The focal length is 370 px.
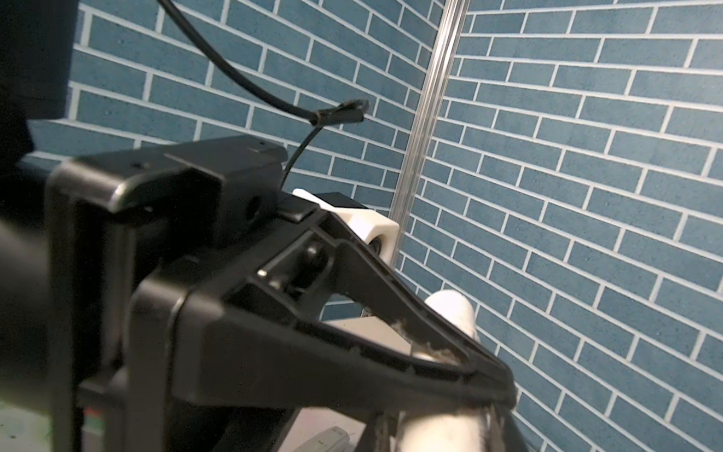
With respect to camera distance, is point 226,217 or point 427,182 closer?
point 226,217

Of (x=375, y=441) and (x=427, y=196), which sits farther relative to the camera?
(x=427, y=196)

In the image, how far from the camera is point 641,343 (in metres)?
0.43

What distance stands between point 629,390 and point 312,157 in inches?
23.50

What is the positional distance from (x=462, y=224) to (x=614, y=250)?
28.2cm

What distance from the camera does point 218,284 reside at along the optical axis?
0.08 meters

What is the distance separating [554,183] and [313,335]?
57.0 centimetres

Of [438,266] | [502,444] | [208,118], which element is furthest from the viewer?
[438,266]

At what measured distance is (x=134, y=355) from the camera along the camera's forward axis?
84mm

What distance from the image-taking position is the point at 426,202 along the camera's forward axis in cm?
78.0

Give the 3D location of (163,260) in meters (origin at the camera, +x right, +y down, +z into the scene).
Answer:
(-0.041, 0.007, 0.091)

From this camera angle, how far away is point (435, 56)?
2.460ft

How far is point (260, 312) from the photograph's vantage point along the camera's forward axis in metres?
0.09

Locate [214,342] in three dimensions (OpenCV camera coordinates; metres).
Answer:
(-0.026, 0.020, 0.077)

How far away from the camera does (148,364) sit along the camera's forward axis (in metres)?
0.08

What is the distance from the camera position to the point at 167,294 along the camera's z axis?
0.257ft

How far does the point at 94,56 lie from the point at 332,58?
30.9 cm

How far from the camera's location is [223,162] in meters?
0.10

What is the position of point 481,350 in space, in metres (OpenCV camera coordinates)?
(0.037, 0.035, 0.107)

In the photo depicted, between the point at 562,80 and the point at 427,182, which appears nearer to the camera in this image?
the point at 562,80

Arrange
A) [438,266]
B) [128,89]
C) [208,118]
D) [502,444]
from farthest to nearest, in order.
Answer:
1. [438,266]
2. [208,118]
3. [128,89]
4. [502,444]

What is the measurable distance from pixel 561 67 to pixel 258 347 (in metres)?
0.65

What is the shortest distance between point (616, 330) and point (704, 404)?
0.390ft
